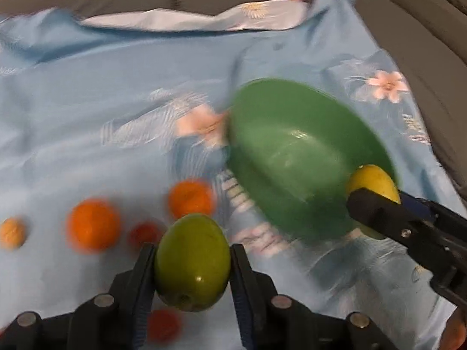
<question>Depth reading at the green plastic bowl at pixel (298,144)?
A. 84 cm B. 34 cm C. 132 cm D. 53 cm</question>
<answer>B</answer>
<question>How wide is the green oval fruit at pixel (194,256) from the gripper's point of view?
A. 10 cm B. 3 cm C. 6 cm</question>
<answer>B</answer>
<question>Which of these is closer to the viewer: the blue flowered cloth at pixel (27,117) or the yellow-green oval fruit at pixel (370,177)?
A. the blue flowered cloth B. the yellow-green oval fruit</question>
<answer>B</answer>
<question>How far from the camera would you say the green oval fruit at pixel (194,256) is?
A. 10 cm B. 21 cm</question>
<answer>A</answer>
